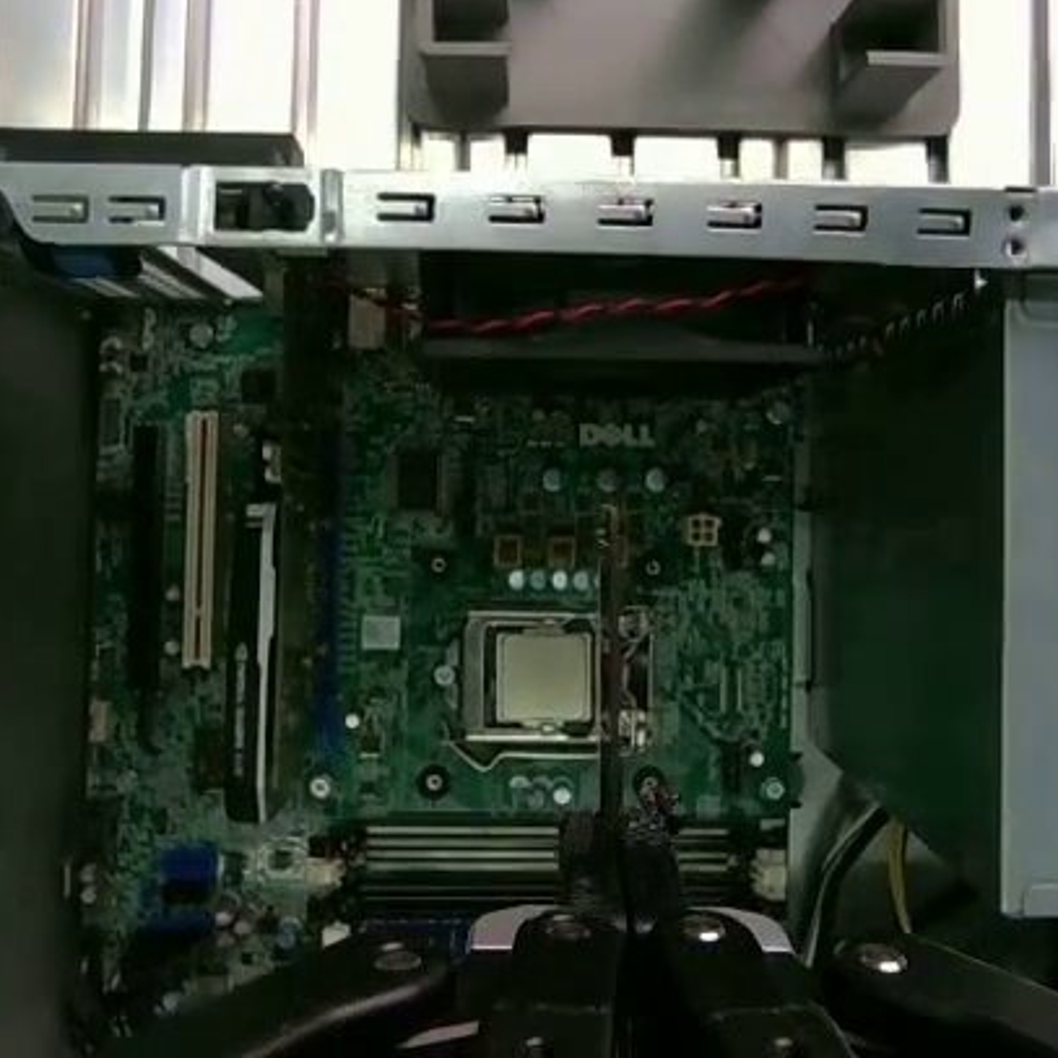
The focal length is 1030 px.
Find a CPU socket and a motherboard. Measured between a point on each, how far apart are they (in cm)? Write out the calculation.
CPU socket: at (529, 661), depth ≈ 35.5 cm
Motherboard: at (341, 718), depth ≈ 35.5 cm
Difference across the image ≈ 6.8 cm
Depth difference = 35.5 - 35.5 = 0.0 cm
Distance = sqrt(difference across the image^2 + depth difference^2) = sqrt(6.8^2 + 0.0^2) = 6.8 cm
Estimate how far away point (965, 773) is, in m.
0.241
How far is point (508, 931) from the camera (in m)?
0.120
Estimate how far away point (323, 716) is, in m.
0.341
